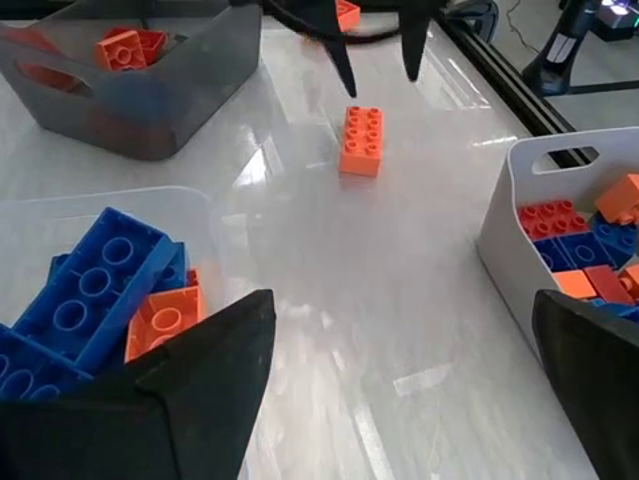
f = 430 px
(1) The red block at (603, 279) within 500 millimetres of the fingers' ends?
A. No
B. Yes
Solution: B. Yes
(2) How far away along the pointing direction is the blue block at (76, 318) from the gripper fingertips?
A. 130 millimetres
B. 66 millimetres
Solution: B. 66 millimetres
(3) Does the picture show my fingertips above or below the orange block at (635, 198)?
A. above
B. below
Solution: B. below
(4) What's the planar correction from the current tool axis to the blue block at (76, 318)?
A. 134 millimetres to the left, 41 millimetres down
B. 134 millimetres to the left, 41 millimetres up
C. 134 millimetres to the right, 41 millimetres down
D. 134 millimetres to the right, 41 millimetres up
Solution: A. 134 millimetres to the left, 41 millimetres down
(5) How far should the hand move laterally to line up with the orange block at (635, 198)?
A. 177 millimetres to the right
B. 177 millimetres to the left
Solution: A. 177 millimetres to the right
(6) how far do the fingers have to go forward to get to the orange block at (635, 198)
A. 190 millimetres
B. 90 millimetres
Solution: A. 190 millimetres
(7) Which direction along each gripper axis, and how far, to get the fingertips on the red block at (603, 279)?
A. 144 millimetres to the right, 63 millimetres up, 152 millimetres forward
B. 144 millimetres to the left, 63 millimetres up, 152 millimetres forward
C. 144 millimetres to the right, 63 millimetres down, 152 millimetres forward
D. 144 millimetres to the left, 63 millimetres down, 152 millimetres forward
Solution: C. 144 millimetres to the right, 63 millimetres down, 152 millimetres forward
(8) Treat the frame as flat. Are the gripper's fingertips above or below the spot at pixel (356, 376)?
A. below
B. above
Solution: B. above
